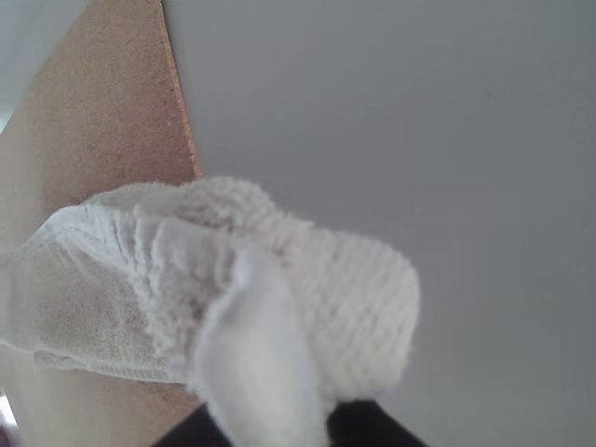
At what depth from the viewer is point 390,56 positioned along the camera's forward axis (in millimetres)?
143

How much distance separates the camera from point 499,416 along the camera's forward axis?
13.4cm

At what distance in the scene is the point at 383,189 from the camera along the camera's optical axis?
15.2 cm

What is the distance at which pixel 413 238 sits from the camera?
14.7 centimetres

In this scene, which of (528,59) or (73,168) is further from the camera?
(73,168)

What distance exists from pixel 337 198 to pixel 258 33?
0.07 meters

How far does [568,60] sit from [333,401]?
0.10 metres

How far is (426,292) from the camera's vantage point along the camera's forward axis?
0.15 m

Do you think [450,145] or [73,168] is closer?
[450,145]

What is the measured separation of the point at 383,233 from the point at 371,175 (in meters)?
0.02

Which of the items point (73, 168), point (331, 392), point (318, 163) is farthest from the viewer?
point (73, 168)

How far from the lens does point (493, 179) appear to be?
127mm

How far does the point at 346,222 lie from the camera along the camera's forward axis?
16.2 cm

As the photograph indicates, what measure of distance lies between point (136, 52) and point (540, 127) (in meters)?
0.19

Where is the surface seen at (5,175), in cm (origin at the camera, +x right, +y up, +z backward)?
(-28.9, 5.7, -41.1)

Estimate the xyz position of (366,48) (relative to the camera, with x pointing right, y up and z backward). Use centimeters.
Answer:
(1.9, 5.7, -14.8)

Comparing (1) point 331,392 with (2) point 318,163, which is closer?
(1) point 331,392

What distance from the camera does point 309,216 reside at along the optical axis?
6.75 inches

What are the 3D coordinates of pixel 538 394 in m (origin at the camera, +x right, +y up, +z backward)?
(0.066, -0.045, -0.125)

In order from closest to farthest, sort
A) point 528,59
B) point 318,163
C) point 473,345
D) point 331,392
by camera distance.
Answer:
point 331,392 → point 528,59 → point 473,345 → point 318,163

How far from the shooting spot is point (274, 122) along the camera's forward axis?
0.18 m

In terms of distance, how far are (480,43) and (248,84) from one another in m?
0.09

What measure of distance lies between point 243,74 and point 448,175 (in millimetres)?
89
